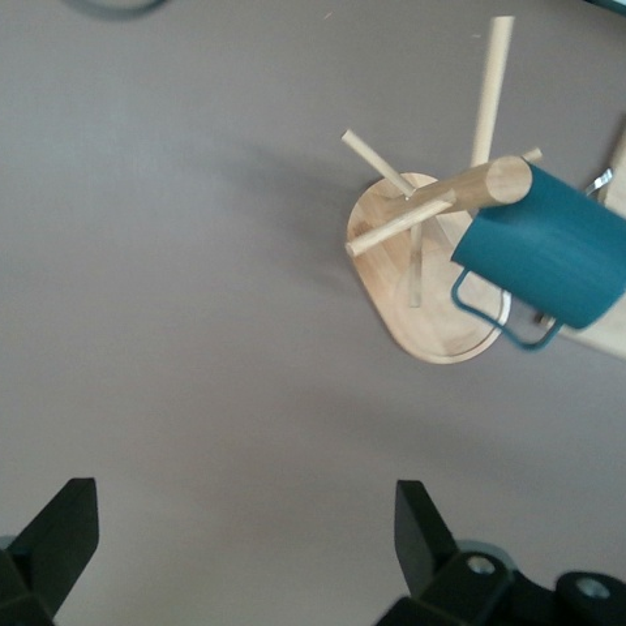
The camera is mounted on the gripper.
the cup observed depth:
11.4 inches
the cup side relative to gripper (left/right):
right
